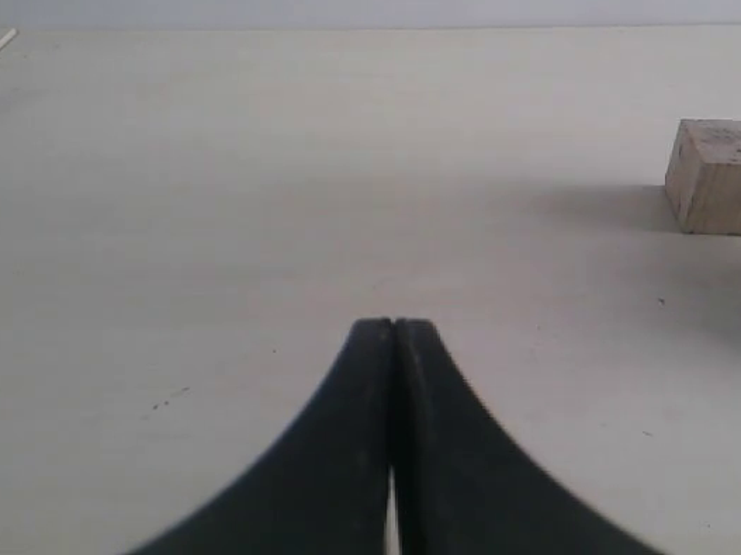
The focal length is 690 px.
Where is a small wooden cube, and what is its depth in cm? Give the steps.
Position in the image: (730, 169)
Opposite edges: (726, 233), (732, 121)
Size in pixels = sqrt((732 - 726)^2 + (233 - 121)^2) = 112 px
Real size: about 6.7 cm
Distance = focal length * real size / size in pixels = 690 * 6.7 / 112 = 41.3 cm
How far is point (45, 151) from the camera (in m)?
0.497
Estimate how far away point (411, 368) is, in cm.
9.7
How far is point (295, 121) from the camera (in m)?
0.526
